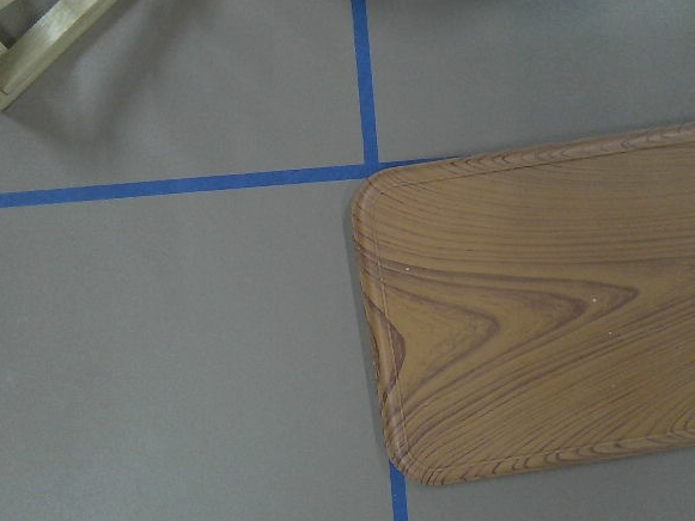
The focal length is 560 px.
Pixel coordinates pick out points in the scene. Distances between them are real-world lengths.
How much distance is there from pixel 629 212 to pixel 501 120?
106 millimetres

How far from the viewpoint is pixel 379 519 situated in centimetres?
38.0

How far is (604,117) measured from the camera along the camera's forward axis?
1.279 ft

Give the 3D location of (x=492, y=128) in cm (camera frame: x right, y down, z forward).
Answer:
(10.1, -9.2, 39.0)

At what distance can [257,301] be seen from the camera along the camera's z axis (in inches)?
15.15

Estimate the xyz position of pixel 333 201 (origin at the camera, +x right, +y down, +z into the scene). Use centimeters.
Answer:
(-1.0, -4.1, 38.7)

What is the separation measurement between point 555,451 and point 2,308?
391 millimetres

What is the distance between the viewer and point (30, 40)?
373 mm

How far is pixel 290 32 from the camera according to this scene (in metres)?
0.391

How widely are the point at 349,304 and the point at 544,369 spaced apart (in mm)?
138

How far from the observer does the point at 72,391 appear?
15.05 inches

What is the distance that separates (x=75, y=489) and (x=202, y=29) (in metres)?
0.333

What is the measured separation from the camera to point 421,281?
37.5cm

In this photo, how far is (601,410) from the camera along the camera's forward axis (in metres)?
0.373

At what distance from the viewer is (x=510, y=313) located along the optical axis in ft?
1.228

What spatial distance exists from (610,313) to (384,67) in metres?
0.228

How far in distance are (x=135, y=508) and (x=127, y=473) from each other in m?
0.025

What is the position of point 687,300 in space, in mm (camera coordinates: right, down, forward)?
(229, 27, 376)
